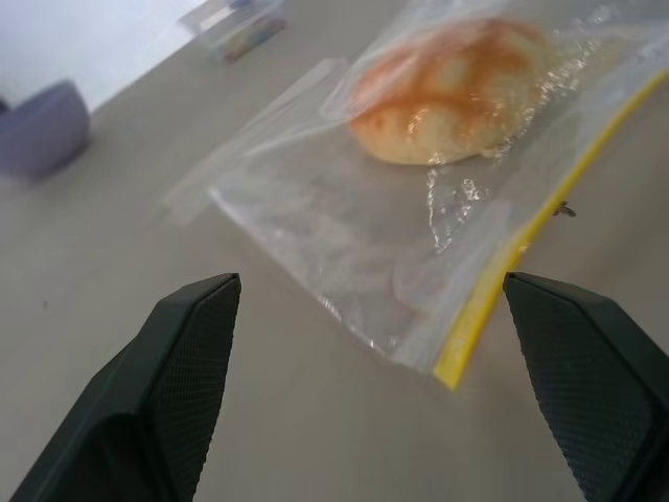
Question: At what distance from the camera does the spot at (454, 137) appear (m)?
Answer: 0.198 meters

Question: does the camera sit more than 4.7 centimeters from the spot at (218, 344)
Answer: yes

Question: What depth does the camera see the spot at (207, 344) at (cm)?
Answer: 7.8 centimeters

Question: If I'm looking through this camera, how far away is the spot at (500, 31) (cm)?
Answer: 20.7 centimeters

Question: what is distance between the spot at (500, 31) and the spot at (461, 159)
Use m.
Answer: 0.068 meters

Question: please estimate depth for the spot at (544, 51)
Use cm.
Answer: 21.0 centimeters

